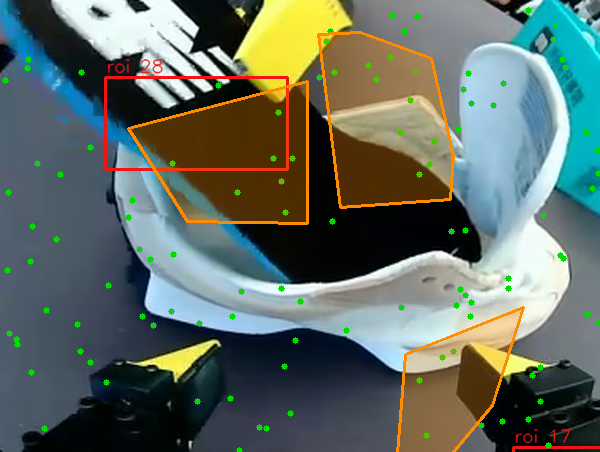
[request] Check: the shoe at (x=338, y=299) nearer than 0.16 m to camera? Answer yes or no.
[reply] yes
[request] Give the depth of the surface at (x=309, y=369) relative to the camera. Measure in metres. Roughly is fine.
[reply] 0.18 m
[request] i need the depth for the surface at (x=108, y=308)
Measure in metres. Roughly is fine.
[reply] 0.17 m
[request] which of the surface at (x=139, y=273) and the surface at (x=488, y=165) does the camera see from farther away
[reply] the surface at (x=139, y=273)
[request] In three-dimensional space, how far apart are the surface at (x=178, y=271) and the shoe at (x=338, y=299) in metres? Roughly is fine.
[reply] 0.06 m
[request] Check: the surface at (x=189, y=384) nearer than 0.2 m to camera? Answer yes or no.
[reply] yes
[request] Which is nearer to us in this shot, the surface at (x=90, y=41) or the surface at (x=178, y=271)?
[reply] the surface at (x=90, y=41)
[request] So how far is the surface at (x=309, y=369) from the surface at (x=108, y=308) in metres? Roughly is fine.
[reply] 0.13 m
